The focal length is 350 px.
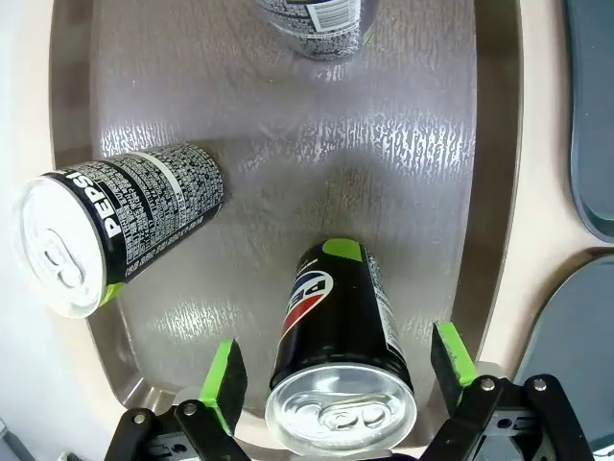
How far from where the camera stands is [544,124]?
0.172 metres

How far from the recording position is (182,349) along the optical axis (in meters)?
0.255

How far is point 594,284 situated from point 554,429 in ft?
0.673

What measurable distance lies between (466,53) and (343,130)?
0.086 metres

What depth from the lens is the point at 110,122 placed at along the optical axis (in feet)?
0.650

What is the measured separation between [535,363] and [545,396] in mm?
196

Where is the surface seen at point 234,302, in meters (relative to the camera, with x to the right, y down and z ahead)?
(-0.050, 0.046, 0.234)

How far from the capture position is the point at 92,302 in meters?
0.100

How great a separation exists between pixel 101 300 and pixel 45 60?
222mm

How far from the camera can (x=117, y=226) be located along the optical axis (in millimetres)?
101

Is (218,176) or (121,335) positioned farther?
(121,335)

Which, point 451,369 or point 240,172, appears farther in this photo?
point 240,172

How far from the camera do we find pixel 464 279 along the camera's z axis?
207 mm

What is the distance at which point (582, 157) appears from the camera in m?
0.173

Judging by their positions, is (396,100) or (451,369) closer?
(451,369)

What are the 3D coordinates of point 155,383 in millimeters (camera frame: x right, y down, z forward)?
(-137, 134, 275)

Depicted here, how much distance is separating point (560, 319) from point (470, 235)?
4.55 inches

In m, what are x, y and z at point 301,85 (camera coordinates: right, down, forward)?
(-0.003, -0.083, 0.181)

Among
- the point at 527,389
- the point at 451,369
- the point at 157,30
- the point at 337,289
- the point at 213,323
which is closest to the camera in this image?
the point at 527,389

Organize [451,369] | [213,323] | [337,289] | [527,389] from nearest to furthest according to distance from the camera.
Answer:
[527,389] → [451,369] → [337,289] → [213,323]

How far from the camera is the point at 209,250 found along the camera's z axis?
222 mm

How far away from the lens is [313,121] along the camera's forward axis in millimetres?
187

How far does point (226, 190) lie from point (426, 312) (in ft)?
0.498
